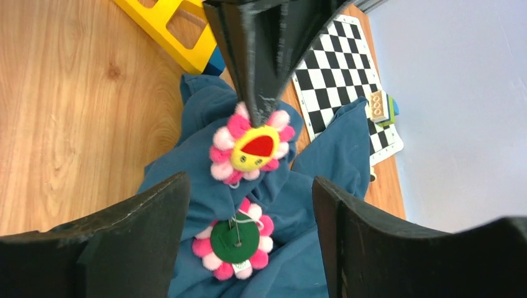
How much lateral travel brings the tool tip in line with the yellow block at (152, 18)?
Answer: left by 10.3 cm
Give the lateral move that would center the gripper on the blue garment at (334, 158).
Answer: right by 12.4 cm
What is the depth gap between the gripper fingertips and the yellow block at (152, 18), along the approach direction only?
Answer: 18.6 cm
